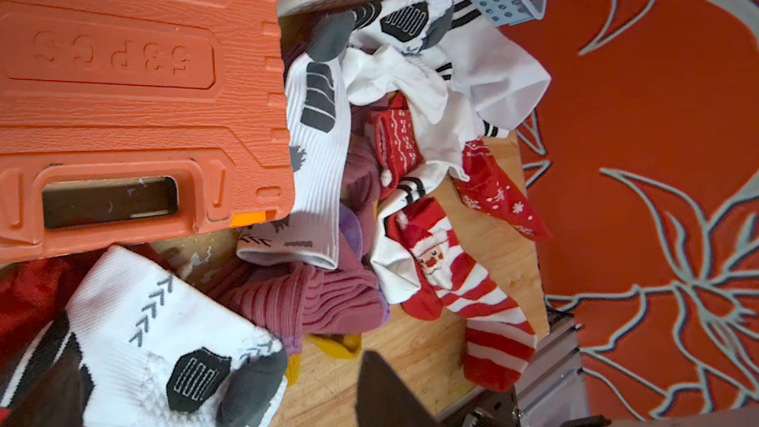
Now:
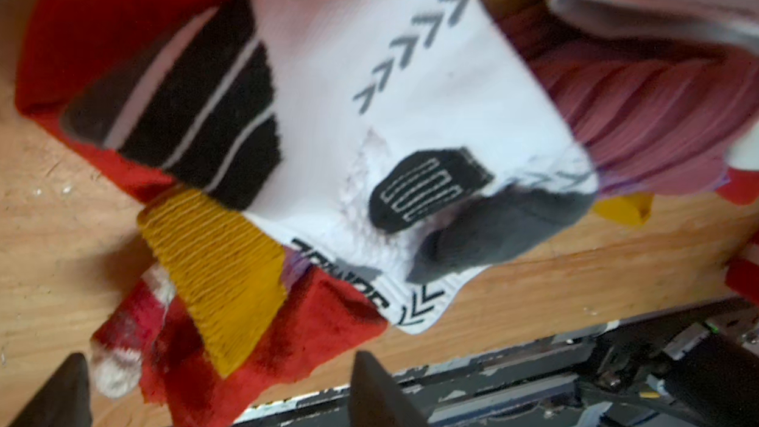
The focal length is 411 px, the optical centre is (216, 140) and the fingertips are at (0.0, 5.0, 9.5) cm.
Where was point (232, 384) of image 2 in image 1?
out of view
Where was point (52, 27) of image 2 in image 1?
out of view
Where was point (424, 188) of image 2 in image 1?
[195, 376]
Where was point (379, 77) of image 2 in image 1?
[142, 326]
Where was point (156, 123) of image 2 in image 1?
[25, 387]
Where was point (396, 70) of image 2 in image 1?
[151, 320]
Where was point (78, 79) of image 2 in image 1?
out of view
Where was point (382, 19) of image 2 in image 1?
[132, 302]
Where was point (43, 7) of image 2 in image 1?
out of view
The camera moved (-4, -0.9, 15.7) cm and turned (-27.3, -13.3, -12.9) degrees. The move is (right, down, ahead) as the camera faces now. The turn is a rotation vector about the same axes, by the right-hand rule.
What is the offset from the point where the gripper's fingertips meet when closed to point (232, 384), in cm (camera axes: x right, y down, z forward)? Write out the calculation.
In image 1: out of view, so can't triangulate
Estimated depth ≈ 15.6 cm
Right of the camera ≈ 0.6 cm
Down from the camera ≈ 8.7 cm
From the fingertips = (right, down, depth) - fingertips = (0.6, 8.7, 15.6) - (0.0, 5.0, 9.5) = (0.6, 3.7, 6.1) cm
Between the fingers? no
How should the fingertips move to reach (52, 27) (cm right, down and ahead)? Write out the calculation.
In image 1: out of view, so can't triangulate
Estimated depth ≈ 11.2 cm
Right of the camera ≈ -4.5 cm
Down from the camera ≈ -2.9 cm
From the fingertips = (right, down, depth) - fingertips = (-4.5, -2.9, 11.2) - (0.0, 5.0, 9.5) = (-4.5, -7.9, 1.7) cm
Between the fingers? no
